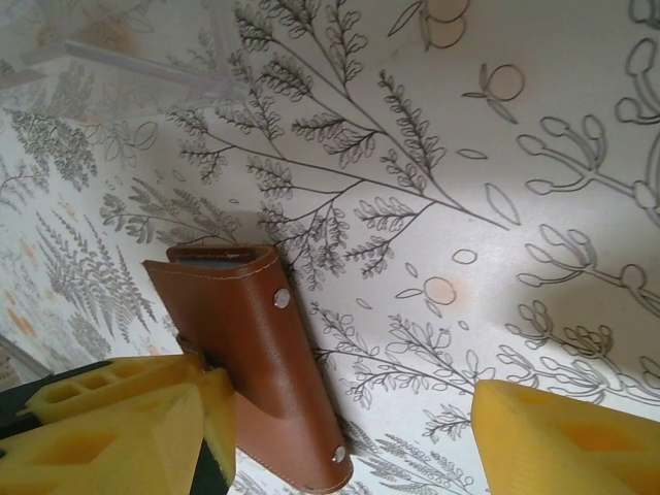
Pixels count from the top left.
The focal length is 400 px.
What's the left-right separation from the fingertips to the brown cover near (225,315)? Left: 0.038 m
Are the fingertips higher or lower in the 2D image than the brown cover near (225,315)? Lower
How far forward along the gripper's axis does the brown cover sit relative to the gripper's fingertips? About 0.047 m
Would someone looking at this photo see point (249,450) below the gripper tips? Yes
